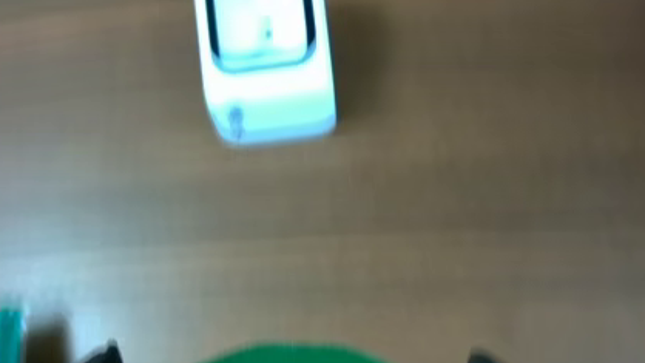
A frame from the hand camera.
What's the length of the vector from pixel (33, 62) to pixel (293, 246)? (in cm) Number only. 29.8
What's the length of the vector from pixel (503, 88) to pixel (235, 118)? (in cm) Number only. 20.6
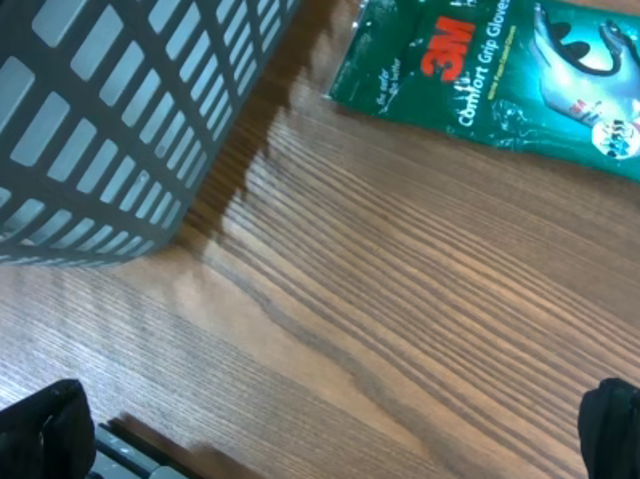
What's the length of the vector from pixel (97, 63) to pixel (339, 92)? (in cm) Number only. 23.0
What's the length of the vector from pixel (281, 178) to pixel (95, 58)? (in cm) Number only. 21.4
